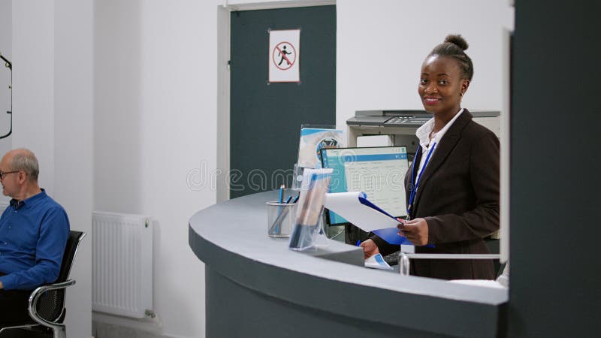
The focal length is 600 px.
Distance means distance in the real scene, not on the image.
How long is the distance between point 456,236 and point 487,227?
11 cm

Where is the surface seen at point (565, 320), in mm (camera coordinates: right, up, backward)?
(457, -261, -1034)

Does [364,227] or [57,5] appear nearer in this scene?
[364,227]

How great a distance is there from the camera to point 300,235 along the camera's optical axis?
1.56 metres

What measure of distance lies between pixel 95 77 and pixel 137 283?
59.7 inches

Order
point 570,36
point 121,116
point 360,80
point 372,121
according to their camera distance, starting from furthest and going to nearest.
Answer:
point 121,116 > point 360,80 > point 372,121 > point 570,36

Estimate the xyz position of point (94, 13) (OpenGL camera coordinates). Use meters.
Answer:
(-1.48, 1.12, -4.30)

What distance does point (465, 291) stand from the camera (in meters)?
1.12

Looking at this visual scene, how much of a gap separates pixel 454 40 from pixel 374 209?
76 cm

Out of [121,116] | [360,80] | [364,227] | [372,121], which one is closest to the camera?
[364,227]

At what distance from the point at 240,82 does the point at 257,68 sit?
0.15 m

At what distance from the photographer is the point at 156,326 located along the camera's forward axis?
421 centimetres

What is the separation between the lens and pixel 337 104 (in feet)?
11.7

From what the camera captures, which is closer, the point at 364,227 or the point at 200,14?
the point at 364,227

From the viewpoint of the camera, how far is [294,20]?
12.7ft

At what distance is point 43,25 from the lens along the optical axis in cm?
354

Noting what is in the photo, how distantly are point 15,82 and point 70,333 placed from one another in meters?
1.60

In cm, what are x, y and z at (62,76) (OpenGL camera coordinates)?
(-143, 55, -360)

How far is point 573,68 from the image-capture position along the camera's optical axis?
3.38 feet

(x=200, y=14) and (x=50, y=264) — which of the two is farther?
(x=200, y=14)

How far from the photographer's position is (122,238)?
13.5ft

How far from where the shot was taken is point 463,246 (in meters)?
1.83

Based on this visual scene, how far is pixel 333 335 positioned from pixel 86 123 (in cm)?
294
